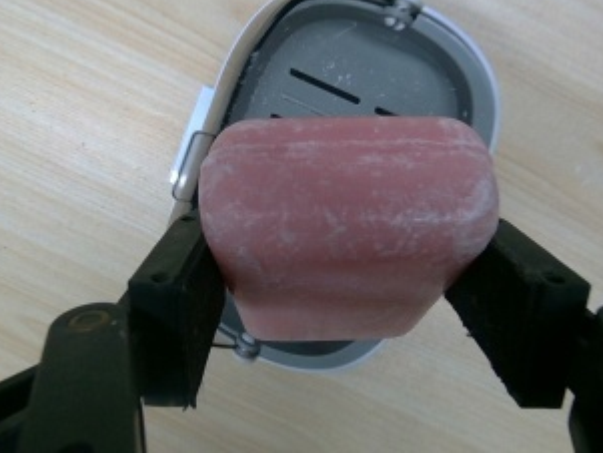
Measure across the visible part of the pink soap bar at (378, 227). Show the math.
True size ~ 5.2 cm
Edge pixels: (205, 231), (496, 225)
Size in pixels = sqrt((496 - 205)**2 + (231 - 225)**2) = 291 px
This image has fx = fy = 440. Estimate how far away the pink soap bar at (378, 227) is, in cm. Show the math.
Distance from the camera = focal length * true size / size in pixels = 440 * 5.2 / 291 = 7.9 cm
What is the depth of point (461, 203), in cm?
7.4
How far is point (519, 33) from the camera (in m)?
0.168
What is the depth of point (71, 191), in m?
0.198
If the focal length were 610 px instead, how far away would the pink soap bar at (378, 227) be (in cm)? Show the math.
Distance from the camera = focal length * true size / size in pixels = 610 * 5.2 / 291 = 10.9 cm
